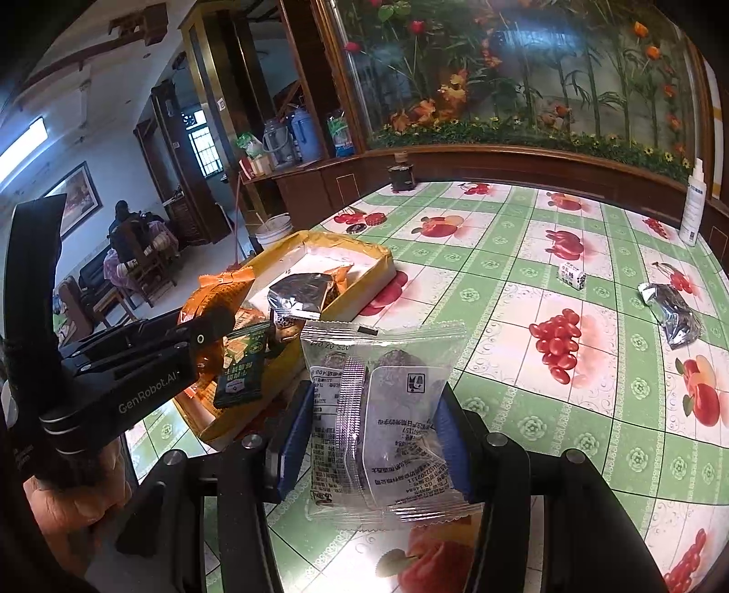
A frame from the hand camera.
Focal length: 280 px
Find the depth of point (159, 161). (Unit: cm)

311.1 cm

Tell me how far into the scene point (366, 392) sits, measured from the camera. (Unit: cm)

10.3 cm

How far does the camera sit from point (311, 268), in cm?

41.0 cm

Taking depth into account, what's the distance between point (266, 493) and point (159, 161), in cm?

528.4 cm

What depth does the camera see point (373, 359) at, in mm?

113 mm

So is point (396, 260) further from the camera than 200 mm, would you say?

yes

